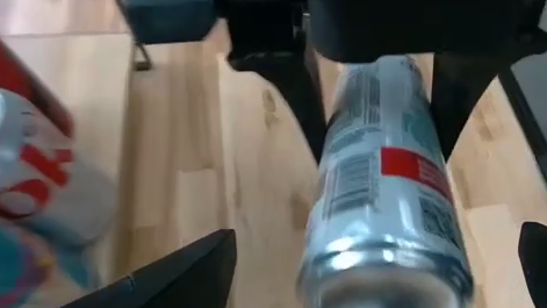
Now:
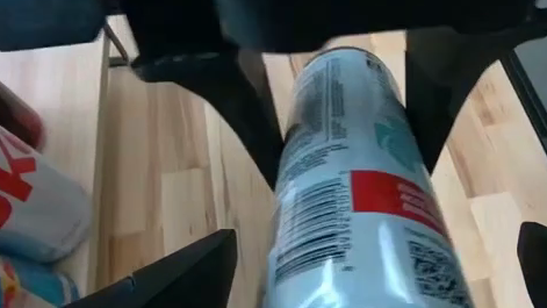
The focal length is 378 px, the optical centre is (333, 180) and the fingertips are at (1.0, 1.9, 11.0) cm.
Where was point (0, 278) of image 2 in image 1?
[36, 257]
